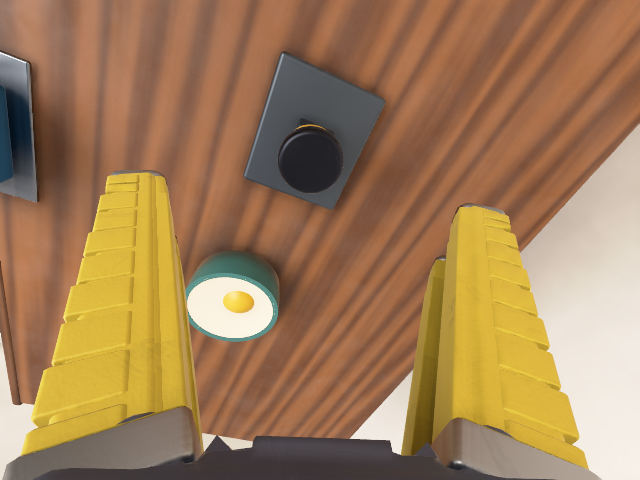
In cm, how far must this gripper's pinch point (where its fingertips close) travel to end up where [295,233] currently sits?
21.9

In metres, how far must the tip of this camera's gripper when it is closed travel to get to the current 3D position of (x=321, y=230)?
0.216

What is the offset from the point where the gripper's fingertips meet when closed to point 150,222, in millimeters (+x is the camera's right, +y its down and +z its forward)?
(-50, 0, -48)

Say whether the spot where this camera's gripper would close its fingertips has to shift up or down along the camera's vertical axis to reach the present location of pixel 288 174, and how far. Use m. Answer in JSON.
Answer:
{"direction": "up", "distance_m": 0.046}

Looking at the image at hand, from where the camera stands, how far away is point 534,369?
0.071 meters

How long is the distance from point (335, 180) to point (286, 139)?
4.9 centimetres

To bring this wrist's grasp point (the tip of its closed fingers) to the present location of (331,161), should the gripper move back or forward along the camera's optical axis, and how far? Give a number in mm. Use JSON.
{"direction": "forward", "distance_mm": 96}

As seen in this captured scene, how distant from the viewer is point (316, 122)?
28.7 centimetres

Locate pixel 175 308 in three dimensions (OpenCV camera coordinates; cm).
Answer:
(-3.4, 1.6, 7.4)

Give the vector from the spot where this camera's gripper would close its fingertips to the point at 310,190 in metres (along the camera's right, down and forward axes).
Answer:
(-0.004, -0.035, 0.109)

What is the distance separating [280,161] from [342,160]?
48mm

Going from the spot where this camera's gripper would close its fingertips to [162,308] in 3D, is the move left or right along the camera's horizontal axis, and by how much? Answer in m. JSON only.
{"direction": "left", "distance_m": 0.034}

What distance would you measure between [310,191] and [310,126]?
0.050 meters

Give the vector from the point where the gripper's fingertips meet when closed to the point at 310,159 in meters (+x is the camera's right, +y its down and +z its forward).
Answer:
(-0.004, -0.056, 0.095)

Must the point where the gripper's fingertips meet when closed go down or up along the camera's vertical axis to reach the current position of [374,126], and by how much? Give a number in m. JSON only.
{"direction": "up", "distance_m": 0.103}

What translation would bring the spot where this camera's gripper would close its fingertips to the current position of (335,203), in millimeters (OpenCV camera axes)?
(20, -33, 186)

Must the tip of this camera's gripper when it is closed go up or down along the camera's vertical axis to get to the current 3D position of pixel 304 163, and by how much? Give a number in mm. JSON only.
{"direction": "up", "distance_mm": 54}

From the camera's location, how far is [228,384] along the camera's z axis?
0.517m

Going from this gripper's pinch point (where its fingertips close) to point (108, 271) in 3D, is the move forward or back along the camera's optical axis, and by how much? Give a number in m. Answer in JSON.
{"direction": "back", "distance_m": 0.068}

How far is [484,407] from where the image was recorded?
2.49 inches
